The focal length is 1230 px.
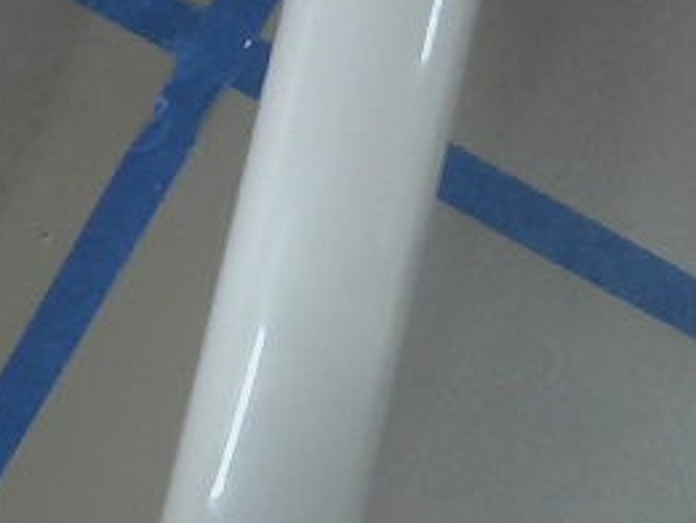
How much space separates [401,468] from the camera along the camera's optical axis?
239 millimetres

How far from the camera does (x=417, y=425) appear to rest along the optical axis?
0.774ft

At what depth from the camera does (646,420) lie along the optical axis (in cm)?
24.0

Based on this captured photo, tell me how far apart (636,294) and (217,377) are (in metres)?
0.106

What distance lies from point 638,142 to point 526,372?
4.6 centimetres

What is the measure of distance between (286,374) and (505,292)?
0.088 metres

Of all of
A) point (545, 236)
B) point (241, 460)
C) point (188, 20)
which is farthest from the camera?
point (545, 236)

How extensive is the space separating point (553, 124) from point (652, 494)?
0.252ft

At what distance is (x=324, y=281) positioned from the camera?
14.8 cm

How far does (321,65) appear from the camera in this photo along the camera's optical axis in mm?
147

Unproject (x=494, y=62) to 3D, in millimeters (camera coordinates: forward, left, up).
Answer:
(212, -24, 33)

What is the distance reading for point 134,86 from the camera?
20.7cm

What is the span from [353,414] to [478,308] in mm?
80

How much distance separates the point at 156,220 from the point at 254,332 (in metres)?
0.074

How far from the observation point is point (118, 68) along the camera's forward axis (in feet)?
0.674

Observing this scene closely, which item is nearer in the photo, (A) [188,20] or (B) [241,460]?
(B) [241,460]

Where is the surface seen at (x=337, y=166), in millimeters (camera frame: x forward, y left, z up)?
(148, 1, 11)

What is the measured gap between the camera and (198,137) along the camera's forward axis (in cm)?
21.1

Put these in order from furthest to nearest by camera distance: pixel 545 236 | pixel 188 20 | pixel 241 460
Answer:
pixel 545 236
pixel 188 20
pixel 241 460

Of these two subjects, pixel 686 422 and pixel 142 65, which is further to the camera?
pixel 686 422

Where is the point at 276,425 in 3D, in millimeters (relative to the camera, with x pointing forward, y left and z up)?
(146, 9, -19)

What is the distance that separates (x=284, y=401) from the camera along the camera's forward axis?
14.7 centimetres
